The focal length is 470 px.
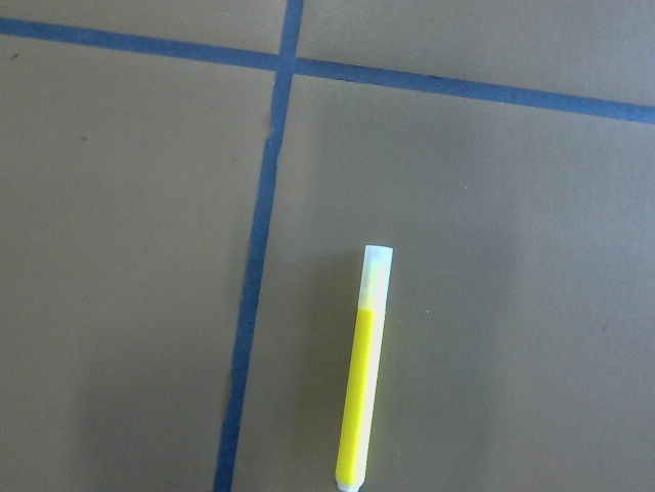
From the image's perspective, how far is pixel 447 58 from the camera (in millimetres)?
283

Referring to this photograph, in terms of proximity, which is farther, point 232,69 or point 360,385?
point 232,69

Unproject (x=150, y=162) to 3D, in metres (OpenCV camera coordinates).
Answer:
(-0.104, -0.048, 0.276)

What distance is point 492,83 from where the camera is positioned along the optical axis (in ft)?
0.93

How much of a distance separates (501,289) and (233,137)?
0.18 metres

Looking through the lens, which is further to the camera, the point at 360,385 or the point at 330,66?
the point at 330,66

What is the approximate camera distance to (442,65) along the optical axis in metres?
0.28

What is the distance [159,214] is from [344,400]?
15.1 cm

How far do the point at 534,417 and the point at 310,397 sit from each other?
0.13 m

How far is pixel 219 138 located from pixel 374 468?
20.9 cm

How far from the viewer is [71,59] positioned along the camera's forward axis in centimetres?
27.9

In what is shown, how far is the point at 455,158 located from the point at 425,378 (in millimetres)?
129

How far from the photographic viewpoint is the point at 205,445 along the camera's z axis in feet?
0.87

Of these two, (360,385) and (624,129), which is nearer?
(360,385)

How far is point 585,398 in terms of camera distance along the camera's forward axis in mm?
272

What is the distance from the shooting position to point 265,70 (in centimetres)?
28.1

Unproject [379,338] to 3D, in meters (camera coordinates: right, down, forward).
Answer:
(0.028, 0.052, 0.262)

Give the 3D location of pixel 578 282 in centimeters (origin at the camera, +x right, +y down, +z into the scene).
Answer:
(14.6, 2.2, 27.6)

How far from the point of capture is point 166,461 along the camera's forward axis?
0.27m

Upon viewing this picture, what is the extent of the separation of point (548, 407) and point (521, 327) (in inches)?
1.88

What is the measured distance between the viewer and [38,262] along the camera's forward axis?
0.27 meters
